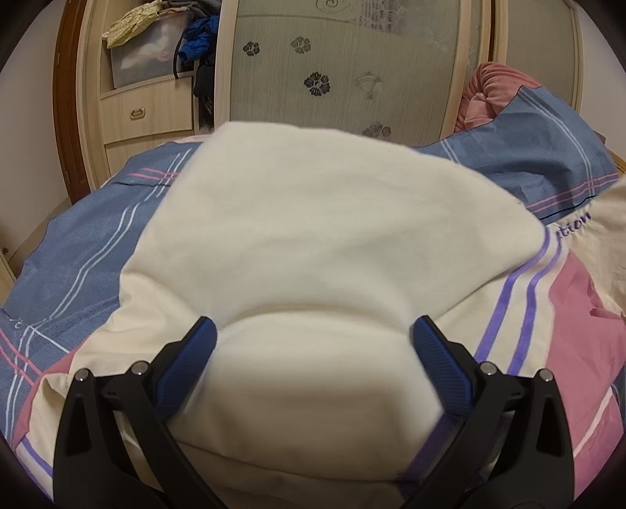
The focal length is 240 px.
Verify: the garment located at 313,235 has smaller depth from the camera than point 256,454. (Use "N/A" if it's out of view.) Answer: Nope.
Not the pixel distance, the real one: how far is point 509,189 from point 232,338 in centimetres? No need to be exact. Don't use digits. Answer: Fifty-five centimetres.
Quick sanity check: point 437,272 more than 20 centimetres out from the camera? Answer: Nope.
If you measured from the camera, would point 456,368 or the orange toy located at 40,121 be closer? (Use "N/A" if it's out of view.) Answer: N/A
